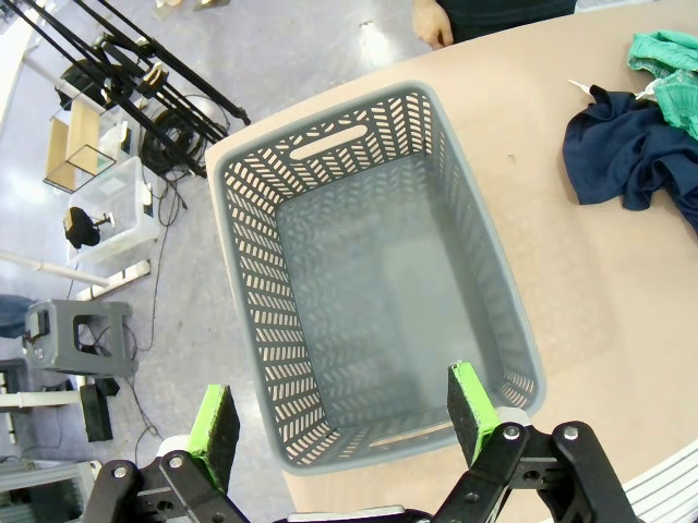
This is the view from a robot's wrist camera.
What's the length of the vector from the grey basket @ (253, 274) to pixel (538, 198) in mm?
319
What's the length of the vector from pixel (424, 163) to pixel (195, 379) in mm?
1343
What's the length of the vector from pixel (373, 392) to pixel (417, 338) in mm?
75
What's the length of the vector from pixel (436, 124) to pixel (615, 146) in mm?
226
